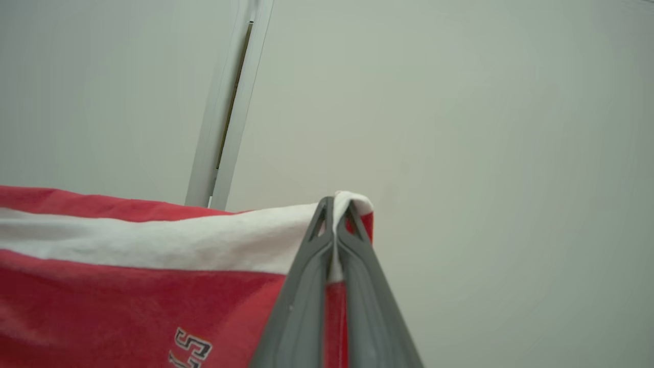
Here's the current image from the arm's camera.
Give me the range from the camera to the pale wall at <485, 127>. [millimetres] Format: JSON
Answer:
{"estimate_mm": 457}
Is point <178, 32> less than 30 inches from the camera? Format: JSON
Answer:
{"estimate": true}
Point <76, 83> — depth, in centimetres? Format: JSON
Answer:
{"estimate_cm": 48.5}
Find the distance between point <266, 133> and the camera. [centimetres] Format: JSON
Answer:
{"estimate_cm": 46.6}
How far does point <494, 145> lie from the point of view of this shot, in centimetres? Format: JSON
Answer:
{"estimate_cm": 45.5}
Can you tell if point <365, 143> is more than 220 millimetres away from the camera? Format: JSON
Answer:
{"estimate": true}
